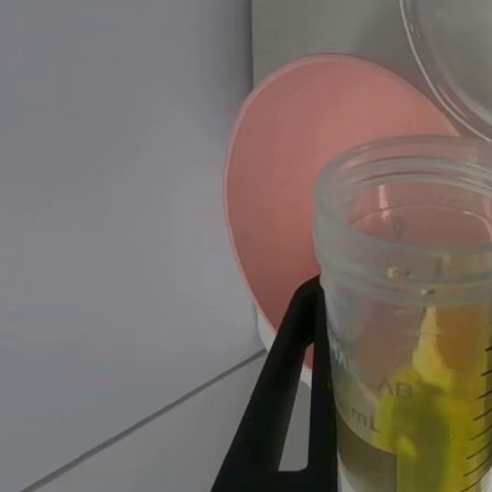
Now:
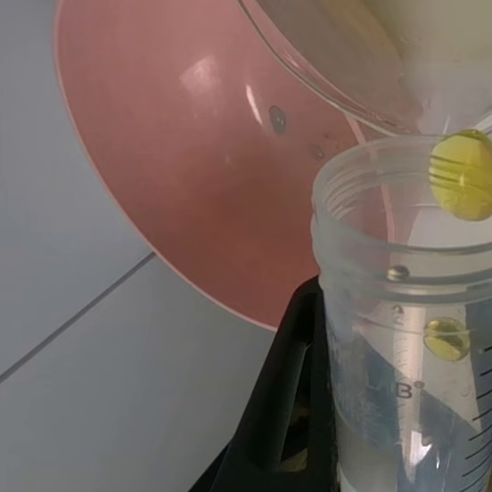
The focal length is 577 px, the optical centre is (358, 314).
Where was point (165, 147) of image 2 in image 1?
[294, 240]
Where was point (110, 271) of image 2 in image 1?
[210, 368]
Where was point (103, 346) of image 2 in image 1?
[188, 442]
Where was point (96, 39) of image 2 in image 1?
[261, 142]
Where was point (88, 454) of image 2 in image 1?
out of view
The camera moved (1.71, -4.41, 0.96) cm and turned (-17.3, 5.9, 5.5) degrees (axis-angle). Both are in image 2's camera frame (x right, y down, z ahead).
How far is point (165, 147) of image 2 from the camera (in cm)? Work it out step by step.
In image 1: (294, 240)
Lens distortion: small
Without the rotation = (294, 240) rotated by (17.3, -5.9, -5.5) degrees = (207, 57)
Disparity in y = 57 - 147 = -90 px
Pixels from centre = 57 - 314 = -257 px
Depth = (focal length * move down - pixels from centre * move ahead) / disparity = (577 * (-4.41) - (-257) * 0.96) / (-90) = (-2544.57 - (-246.72)) / (-90) = -2297.85 / (-90) = 25.5 cm
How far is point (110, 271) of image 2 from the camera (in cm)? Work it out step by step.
In image 1: (210, 368)
Lens distortion: small
Without the rotation = (210, 368) rotated by (17.3, -5.9, -5.5) degrees = (139, 209)
Disparity in y = 209 - 271 = -62 px
Pixels from centre = 209 - 314 = -105 px
Depth = (focal length * move down - pixels from centre * move ahead) / disparity = (577 * (-4.41) - (-105) * 0.96) / (-62) = (-2544.57 - (-100.8)) / (-62) = -2443.77 / (-62) = 39.4 cm
